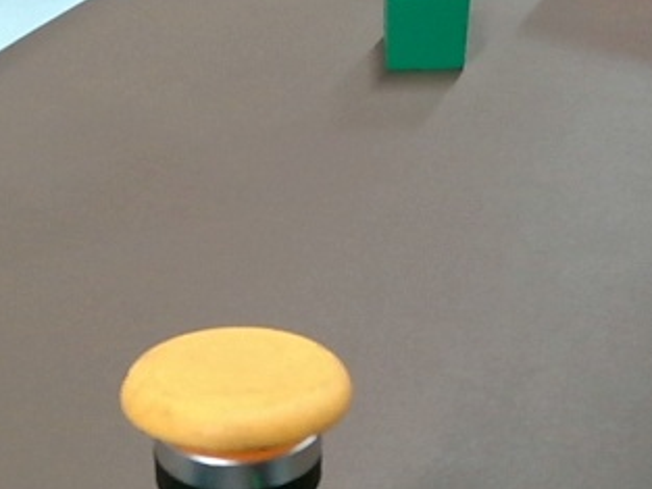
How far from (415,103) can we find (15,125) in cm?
23.8

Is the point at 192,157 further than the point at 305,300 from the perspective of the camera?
Yes

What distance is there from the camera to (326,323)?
13.79 inches

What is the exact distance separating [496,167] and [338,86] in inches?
4.74

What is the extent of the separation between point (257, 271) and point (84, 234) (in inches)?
3.70

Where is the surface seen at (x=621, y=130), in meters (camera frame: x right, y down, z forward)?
(0.163, -0.063, 0.456)

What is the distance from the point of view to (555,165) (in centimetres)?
43.2

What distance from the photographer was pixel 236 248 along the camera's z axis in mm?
389

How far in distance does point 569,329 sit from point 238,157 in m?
0.20

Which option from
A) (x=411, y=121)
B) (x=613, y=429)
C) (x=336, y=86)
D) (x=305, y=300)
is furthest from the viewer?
(x=336, y=86)

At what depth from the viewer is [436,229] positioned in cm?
39.6

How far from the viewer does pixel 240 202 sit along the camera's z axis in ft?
1.36

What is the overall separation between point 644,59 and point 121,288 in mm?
353

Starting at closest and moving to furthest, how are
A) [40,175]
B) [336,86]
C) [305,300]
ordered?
[305,300]
[40,175]
[336,86]

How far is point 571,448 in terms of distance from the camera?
299mm

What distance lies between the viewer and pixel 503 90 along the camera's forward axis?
0.49 metres

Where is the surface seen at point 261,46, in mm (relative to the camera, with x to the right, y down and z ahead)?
(-43, -130, 540)

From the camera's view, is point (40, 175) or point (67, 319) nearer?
point (67, 319)

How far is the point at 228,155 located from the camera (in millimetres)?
447

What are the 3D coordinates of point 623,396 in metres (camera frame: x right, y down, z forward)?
(0.116, 0.060, 0.317)

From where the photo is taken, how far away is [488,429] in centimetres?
30.6

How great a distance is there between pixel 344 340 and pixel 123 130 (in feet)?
0.69

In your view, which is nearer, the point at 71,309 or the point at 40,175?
the point at 71,309
